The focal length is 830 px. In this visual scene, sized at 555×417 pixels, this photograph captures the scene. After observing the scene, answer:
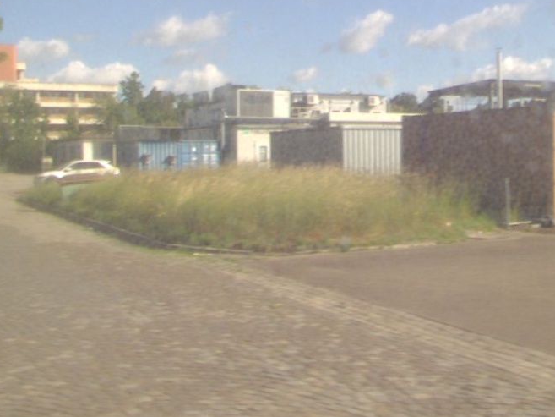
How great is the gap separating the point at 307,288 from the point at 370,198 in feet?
18.7

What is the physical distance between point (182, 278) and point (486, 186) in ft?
33.9

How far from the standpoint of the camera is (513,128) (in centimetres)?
1854

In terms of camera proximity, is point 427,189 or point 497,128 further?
point 497,128

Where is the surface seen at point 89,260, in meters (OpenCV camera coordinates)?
(-3.03, 0.79, 13.71)

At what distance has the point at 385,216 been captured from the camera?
15.7 metres

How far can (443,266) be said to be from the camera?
12.0 m

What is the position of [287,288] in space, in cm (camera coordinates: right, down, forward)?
(15, 98, 1063)

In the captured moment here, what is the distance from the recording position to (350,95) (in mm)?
58705

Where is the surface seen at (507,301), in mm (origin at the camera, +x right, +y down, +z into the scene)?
(2533, 981, 9067)

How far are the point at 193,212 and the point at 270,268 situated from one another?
4716mm

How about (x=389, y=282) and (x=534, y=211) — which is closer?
(x=389, y=282)

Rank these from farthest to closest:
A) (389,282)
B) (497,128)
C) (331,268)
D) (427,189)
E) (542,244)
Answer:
(497,128)
(427,189)
(542,244)
(331,268)
(389,282)

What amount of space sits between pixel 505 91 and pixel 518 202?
1990 inches

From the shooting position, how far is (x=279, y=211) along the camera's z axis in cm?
1595

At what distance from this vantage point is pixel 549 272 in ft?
36.5

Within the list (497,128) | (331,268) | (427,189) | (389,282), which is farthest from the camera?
(497,128)

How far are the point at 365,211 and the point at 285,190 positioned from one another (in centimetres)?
176

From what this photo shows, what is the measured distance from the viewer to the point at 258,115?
50150 millimetres

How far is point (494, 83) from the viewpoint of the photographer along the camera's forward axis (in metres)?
61.0

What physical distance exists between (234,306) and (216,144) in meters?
40.3

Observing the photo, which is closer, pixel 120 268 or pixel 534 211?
pixel 120 268

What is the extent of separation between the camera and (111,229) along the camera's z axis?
67.1 feet
